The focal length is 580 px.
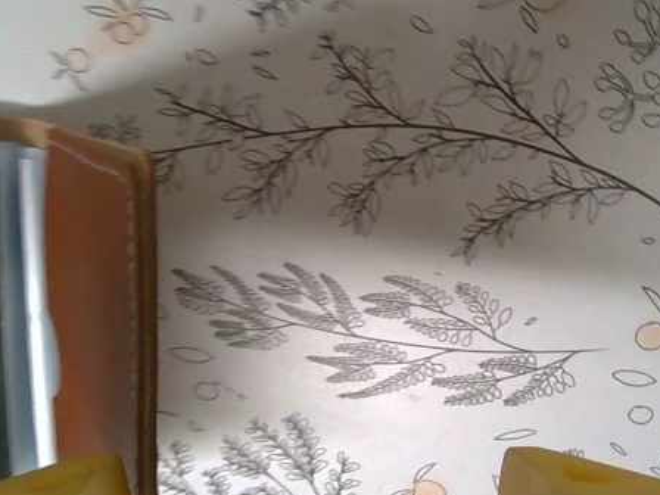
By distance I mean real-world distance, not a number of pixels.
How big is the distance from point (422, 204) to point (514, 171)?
2.3cm

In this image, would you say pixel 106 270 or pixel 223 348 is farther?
pixel 223 348

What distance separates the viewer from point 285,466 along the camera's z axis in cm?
16.1

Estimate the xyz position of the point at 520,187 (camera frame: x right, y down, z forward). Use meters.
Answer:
(0.046, -0.014, 0.141)

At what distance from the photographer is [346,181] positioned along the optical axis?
0.14 meters

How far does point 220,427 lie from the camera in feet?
0.52

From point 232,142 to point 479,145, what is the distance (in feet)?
0.20

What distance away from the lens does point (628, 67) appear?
0.13 metres

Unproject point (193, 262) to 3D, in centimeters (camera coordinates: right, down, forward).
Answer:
(-3.5, 0.4, 14.7)

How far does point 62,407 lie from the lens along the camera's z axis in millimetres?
141

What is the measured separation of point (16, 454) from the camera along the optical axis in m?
0.15

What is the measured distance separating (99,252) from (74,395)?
0.04 m

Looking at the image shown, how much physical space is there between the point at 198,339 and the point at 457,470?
3.18 inches

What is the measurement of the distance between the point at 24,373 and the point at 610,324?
0.15 metres

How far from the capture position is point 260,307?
0.15m

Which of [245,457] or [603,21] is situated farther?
[245,457]

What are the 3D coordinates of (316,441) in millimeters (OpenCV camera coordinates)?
(-4, 54, 159)

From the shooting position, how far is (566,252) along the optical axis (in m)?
0.14

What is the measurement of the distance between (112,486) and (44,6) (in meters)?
0.11

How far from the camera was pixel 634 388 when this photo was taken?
6.06 inches
